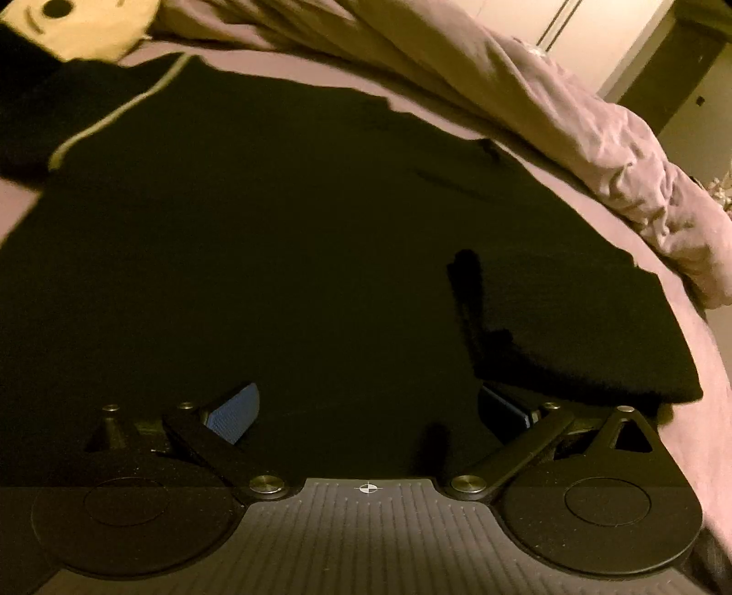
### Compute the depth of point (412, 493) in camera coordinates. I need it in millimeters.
Approx. 60 millimeters.

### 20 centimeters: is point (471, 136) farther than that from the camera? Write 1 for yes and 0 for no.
1

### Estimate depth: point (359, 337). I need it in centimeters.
Approx. 18 centimeters.

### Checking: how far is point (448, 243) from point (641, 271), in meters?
Approx. 0.27 meters.

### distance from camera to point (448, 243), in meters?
Approx. 0.25 meters.

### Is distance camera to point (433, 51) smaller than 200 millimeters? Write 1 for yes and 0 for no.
0

